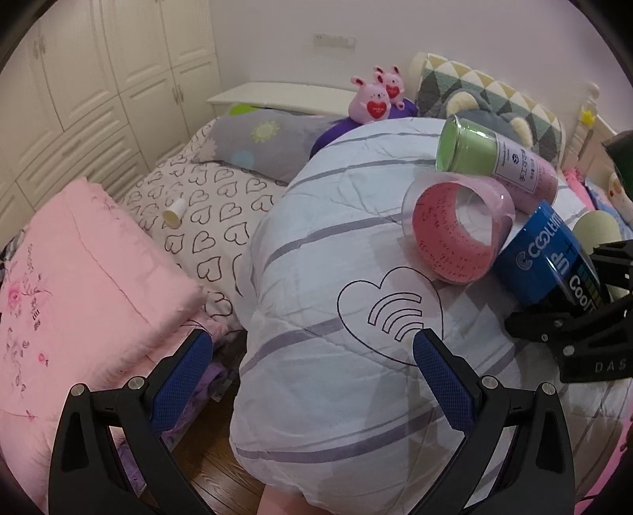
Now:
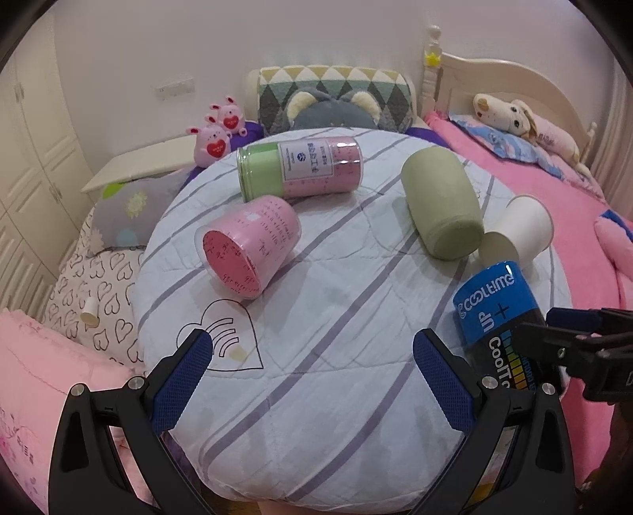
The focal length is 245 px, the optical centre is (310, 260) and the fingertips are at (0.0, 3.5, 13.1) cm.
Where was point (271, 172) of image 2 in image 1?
[485, 157]
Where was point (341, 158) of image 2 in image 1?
[544, 180]
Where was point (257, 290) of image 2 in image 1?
[466, 277]
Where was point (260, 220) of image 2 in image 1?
[505, 203]
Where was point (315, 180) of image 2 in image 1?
[517, 188]
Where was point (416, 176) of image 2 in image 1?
[595, 235]
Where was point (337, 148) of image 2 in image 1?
[543, 168]
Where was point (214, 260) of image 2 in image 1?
[418, 217]
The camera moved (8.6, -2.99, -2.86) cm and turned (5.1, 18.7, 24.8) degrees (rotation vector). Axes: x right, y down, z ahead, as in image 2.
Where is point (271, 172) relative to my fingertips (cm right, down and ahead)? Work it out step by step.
Same point in image 1: (485, 157)
Lens distortion: too large to triangulate
Depth ≈ 23.1 cm
Right of the camera ≈ -4.0 cm
Down from the camera ≈ -8.8 cm
From the fingertips = (right, down, depth) - fingertips = (-4.0, -8.8, 23.1) - (0.0, 3.5, 13.1) = (-4.0, -12.3, 10.0) cm
Between the fingers? no
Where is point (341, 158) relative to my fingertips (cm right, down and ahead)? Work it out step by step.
Same point in image 1: (544, 180)
Lens distortion: too large to triangulate
Depth ≈ 23.8 cm
Right of the camera ≈ 3.2 cm
Down from the camera ≈ -10.6 cm
From the fingertips = (right, down, depth) - fingertips = (3.2, -10.6, 23.8) - (0.0, 3.5, 13.1) = (3.2, -14.1, 10.7) cm
Between the fingers? no
